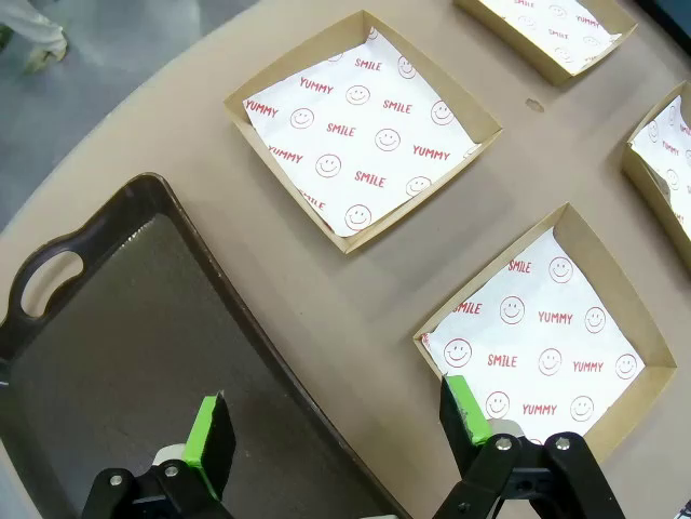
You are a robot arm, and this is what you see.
Range to the spot at pixel (109, 203)?
Answer: around 25.2 centimetres
Find the distance between the spot at pixel (289, 346) and the camera.
Answer: around 24.5 centimetres
the spot at pixel (655, 385) or the spot at pixel (159, 144) nearer to camera
Answer: the spot at pixel (655, 385)
